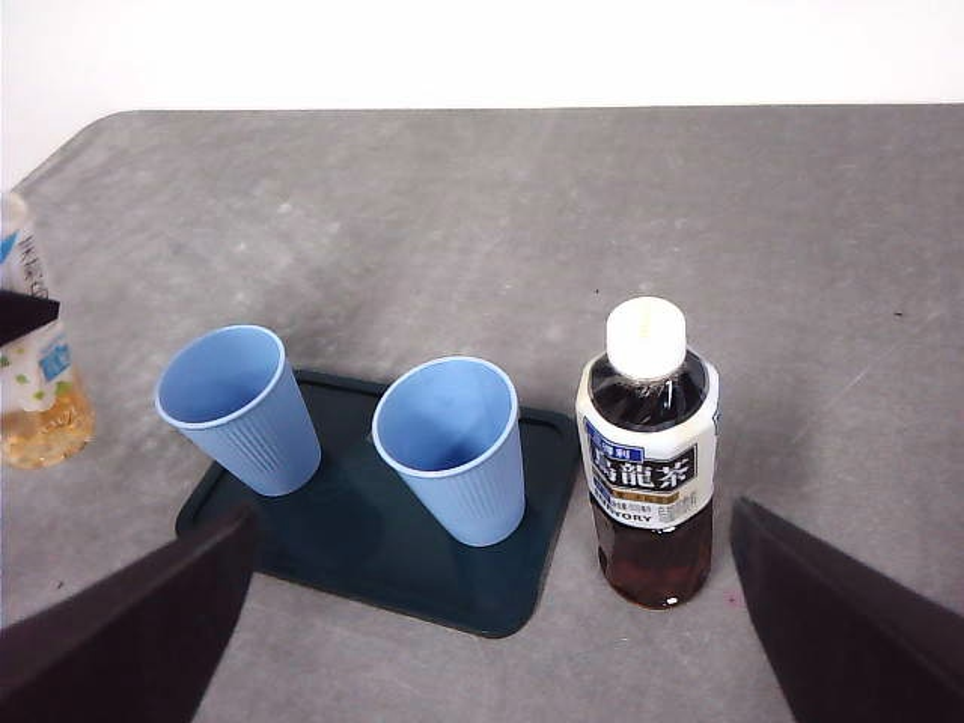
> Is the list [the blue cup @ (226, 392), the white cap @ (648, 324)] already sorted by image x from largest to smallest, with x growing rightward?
no
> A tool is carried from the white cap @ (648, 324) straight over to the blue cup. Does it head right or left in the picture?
left
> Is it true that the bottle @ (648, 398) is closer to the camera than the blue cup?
yes
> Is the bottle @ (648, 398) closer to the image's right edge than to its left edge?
yes
